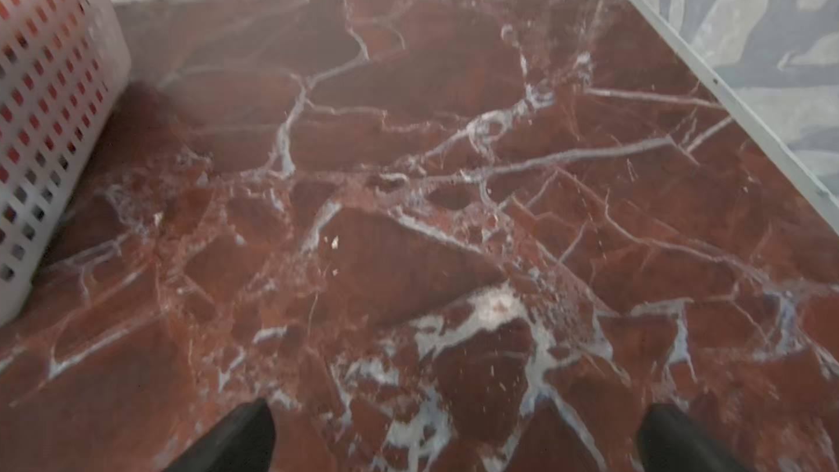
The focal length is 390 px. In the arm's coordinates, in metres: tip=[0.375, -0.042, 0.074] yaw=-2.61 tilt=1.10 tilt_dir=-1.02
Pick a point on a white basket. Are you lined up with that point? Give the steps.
White basket: pixel (18, 56)
Spot straight below the gripper: (462, 451)
Error right in the picture ~ -0.198 m
Error up in the picture ~ 0.136 m
Picture right, in the arm's axes = (cos(yaw), sin(yaw)) = (cos(-2.61), sin(-2.61)) = (-0.862, -0.507)
Picture up, in the arm's axes = (-sin(yaw), cos(yaw)) = (0.507, -0.862)
Move = error right * picture right + error up * picture up = -0.198 * (-0.862, -0.507) + 0.136 * (0.507, -0.862) = (0.240, -0.017) m
Goal = tip + move = (0.375, -0.042) + (0.240, -0.017) = (0.615, -0.059) m
Length of the move = sqrt(0.240**2 + (-0.017)**2) = 0.241 m
Lined up (within 0.02 m)? 0.241 >= 0.02, so no
